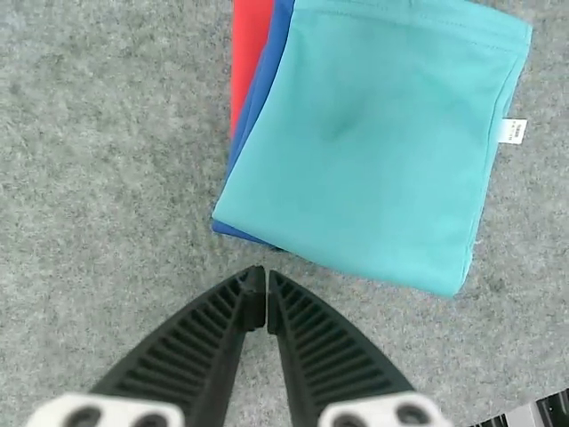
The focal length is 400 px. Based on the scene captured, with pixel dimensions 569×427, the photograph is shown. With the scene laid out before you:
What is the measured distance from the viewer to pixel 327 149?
227 mm

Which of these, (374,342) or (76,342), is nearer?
(76,342)

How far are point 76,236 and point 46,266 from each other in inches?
1.08

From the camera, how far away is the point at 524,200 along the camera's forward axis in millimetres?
323

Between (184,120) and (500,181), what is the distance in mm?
246

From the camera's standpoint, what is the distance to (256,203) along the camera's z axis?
8.93 inches

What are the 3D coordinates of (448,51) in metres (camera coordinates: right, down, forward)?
(0.084, -0.088, 0.218)

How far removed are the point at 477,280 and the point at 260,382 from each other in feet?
0.61

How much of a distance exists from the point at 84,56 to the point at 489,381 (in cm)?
38.3

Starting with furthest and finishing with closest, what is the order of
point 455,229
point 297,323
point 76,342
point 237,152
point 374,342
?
1. point 374,342
2. point 76,342
3. point 237,152
4. point 455,229
5. point 297,323

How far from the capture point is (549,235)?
1.076 feet

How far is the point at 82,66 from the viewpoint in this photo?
267 mm

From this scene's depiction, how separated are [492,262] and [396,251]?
0.486ft

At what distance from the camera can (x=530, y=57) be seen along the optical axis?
1.051ft

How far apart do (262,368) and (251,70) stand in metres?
0.21

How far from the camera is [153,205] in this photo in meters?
0.28

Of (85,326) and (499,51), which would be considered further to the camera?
(85,326)

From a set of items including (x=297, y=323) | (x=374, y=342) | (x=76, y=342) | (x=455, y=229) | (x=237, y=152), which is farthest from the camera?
(x=374, y=342)

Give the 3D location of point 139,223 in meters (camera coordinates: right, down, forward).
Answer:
(-0.106, 0.007, 0.275)

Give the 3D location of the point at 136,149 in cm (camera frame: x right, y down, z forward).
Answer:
(-10.7, -4.4, 27.4)

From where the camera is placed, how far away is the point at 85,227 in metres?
0.27

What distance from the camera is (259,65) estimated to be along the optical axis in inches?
9.88

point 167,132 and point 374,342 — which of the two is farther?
point 374,342
